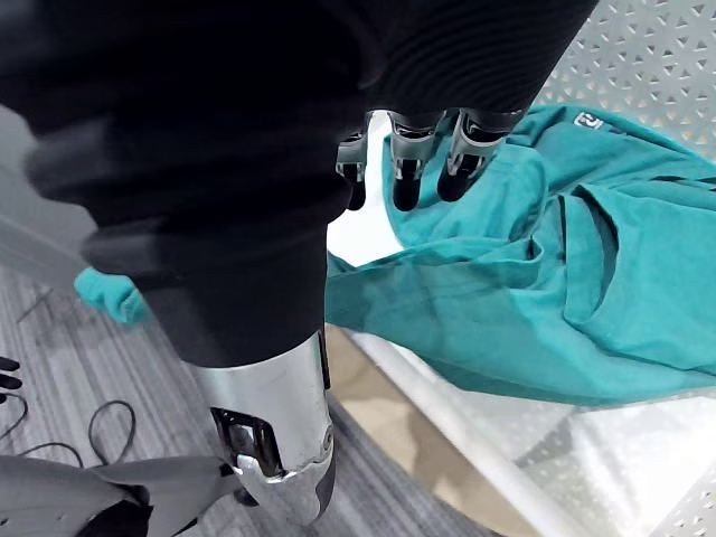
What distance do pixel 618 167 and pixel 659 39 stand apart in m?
0.084

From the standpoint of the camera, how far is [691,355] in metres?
0.205

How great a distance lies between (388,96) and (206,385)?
7.0cm

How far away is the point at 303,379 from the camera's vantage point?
0.236ft

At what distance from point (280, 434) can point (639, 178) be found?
0.312 metres

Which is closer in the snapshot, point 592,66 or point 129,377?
point 592,66

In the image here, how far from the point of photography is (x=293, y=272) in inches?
2.29

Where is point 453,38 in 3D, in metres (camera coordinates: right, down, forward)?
(0.019, -0.043, 0.061)

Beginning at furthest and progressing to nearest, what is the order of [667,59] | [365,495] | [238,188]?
1. [365,495]
2. [667,59]
3. [238,188]

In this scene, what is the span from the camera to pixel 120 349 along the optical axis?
3.258ft

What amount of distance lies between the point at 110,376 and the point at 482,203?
42.67 inches

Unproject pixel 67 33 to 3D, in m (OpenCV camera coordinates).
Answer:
(-0.031, -0.028, 0.037)

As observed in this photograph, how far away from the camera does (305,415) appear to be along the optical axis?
0.251ft

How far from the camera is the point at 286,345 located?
65 millimetres

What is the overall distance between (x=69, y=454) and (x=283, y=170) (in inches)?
45.65

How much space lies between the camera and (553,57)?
0.229ft

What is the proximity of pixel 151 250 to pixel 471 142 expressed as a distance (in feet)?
0.369

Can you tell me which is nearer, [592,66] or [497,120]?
[497,120]

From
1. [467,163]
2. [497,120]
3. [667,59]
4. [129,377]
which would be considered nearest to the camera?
[497,120]

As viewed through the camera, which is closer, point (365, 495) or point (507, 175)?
point (507, 175)

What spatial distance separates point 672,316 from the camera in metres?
0.208

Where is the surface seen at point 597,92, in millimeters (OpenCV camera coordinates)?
(190, -144, 256)

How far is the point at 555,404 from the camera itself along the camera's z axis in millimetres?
226
